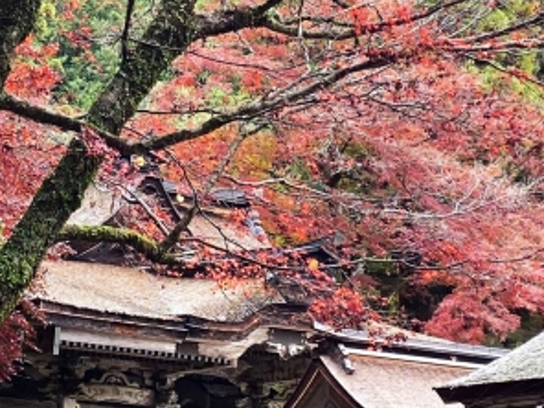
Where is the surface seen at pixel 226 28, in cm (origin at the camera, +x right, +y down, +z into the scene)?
(-26, -104, 682)

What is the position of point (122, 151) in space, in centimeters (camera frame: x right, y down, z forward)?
(-77, -27, 597)

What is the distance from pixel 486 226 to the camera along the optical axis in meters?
20.1

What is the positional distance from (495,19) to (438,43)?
1424 centimetres

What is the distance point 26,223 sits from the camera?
5.72 meters

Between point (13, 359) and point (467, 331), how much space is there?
9822 millimetres

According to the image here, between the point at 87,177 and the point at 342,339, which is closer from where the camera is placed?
the point at 87,177

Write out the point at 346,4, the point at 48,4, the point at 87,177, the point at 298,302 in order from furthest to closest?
1. the point at 48,4
2. the point at 298,302
3. the point at 346,4
4. the point at 87,177

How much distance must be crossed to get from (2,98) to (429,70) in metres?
4.54

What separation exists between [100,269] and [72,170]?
11.5m

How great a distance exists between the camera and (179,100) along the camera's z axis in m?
17.6

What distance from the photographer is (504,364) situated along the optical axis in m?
9.27

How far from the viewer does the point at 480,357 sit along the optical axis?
1496 cm

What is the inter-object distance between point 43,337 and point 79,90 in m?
15.7

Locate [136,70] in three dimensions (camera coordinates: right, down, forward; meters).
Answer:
(-0.74, -0.73, 6.33)

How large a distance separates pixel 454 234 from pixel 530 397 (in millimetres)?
10341

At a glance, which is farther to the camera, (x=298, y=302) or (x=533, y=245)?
(x=533, y=245)

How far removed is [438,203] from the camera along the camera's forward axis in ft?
58.7

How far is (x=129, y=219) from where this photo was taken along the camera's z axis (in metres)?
17.3

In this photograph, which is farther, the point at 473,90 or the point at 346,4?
the point at 473,90

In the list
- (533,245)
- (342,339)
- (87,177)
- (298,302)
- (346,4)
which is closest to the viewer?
(87,177)

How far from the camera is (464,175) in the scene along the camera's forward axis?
20153 millimetres

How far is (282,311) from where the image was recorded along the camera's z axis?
15.5 metres
